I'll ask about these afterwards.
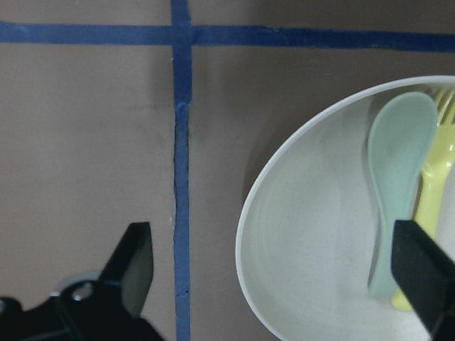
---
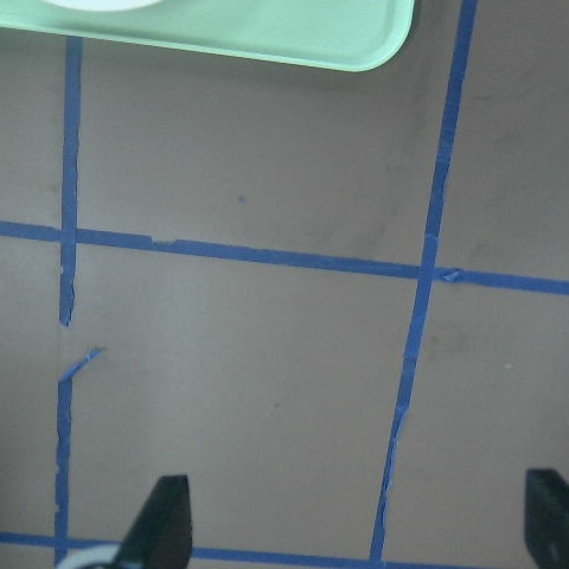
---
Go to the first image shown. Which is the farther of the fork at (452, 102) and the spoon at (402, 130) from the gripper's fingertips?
fork
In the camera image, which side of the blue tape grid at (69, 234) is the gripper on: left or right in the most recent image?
right
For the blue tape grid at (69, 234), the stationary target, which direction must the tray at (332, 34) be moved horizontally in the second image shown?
left
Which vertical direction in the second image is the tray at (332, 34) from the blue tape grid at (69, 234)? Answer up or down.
up
